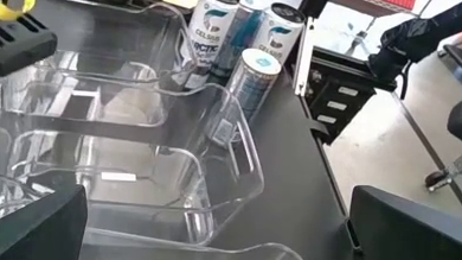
Going from the soda can at (283, 20) to the silver can at (260, 68), what are the camera-frame left/right, up/down and forward/back distances?
Options: 4.8 cm left, 8.2 cm down, 7.9 cm back | 4.8 cm right, 8.2 cm up, 7.9 cm back | 4.8 cm left, 8.2 cm up, 7.9 cm back | 4.8 cm right, 8.2 cm down, 7.9 cm back
4.8 cm left, 8.2 cm down, 7.9 cm back
Can you tell me if the silver can at (260, 68) is narrow enough for a gripper that opens to 4 cm?
Options: Yes | No
No
